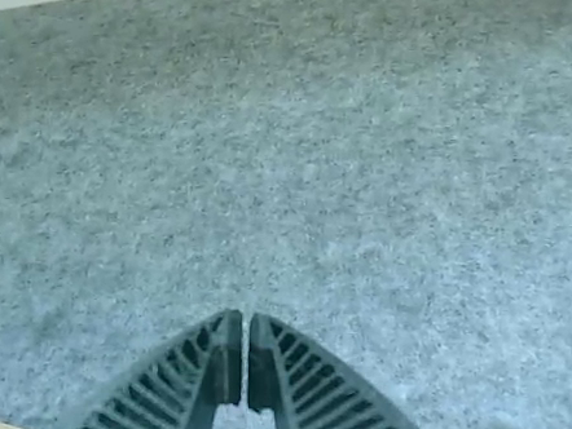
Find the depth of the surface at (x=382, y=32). 32 cm
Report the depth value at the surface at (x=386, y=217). 25 cm
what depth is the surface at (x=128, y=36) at 34 cm
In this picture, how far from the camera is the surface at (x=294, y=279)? 24 cm
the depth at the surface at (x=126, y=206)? 27 cm
